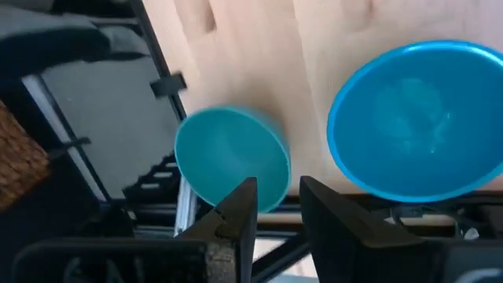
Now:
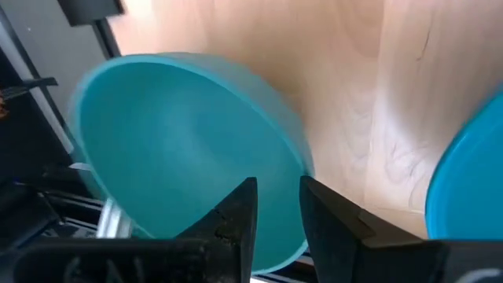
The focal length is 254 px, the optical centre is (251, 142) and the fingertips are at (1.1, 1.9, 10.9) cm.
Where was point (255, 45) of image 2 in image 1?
[253, 92]
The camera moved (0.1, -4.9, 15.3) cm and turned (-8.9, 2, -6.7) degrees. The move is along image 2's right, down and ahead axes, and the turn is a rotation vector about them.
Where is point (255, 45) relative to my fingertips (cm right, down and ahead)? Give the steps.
Match in image 1: (253, 92)
Lens distortion: small
Corrected for the turn = (253, 92) rotated by (8.9, -2, 6.7) degrees = (252, 50)
Disparity in y = 50 - 45 = 5 px, too small to triangulate
Estimated depth: about 15.7 cm
Right of the camera = (x - centre x) * depth / focal length = (255 - 251) * 15.7 / 254 = 0.2 cm
Down from the camera = (y - centre y) * depth / focal length = (45 - 142) * 15.7 / 254 = -6.0 cm
From the fingertips = (right, down, depth) - fingertips = (0.2, -6.0, 15.7) - (1.1, 1.9, 10.9) = (-0.9, -7.9, 4.8) cm
Between the fingers? no
